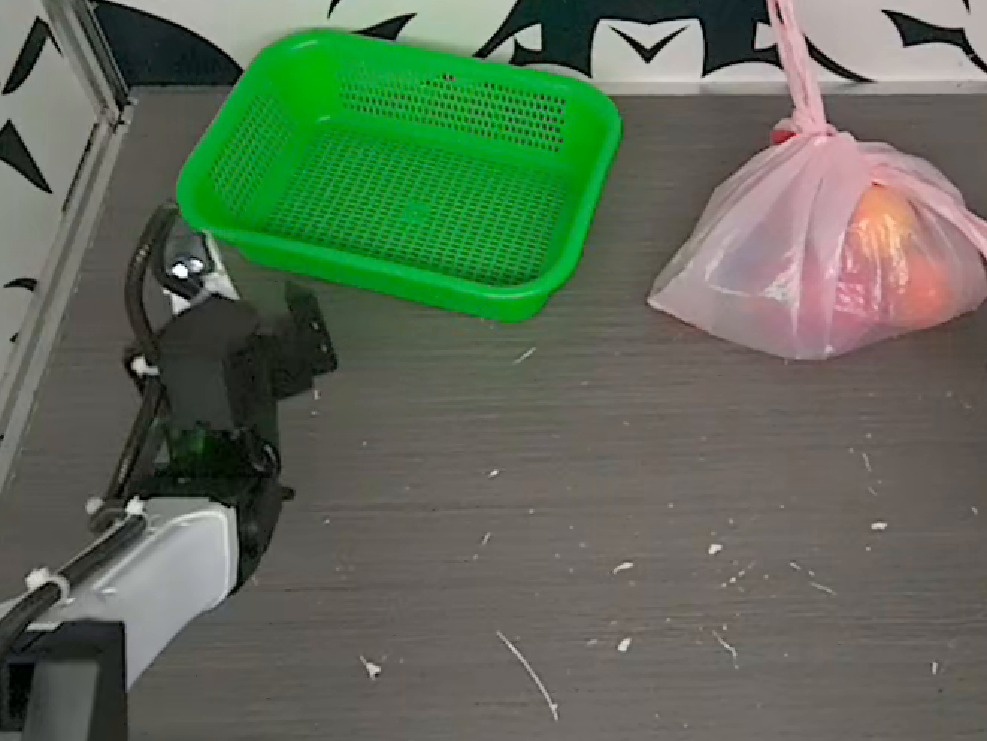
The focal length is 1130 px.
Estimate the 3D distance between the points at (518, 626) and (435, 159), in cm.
49.2
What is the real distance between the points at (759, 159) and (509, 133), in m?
0.269
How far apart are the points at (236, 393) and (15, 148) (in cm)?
57.7
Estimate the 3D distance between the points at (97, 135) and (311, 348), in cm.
59.0
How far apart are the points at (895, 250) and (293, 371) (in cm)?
51.2
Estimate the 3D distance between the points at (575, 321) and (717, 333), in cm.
13.2
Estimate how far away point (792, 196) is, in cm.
100.8
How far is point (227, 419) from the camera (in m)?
0.688
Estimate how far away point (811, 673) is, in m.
0.855
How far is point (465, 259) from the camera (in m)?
1.092
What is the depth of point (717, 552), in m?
0.912
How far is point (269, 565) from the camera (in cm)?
69.8
